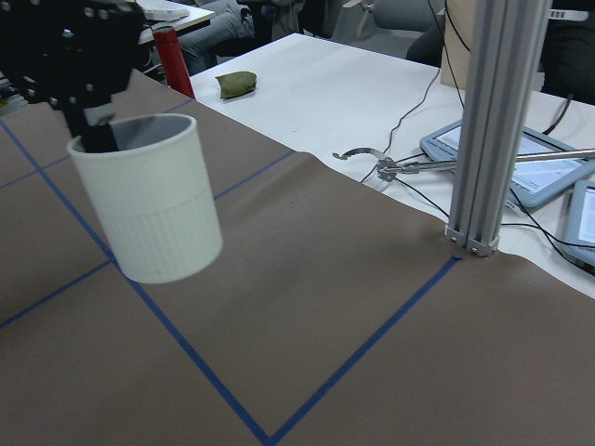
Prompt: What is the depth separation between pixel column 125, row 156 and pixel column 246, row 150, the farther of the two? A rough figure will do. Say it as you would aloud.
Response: sixty-two centimetres

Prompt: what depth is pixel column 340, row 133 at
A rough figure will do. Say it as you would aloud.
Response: one hundred ten centimetres

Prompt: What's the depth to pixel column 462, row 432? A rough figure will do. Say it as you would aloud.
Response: forty-three centimetres

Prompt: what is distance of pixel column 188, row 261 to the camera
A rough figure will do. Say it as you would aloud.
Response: thirty-two centimetres

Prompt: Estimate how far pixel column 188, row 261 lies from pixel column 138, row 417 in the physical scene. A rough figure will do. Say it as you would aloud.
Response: twenty-eight centimetres

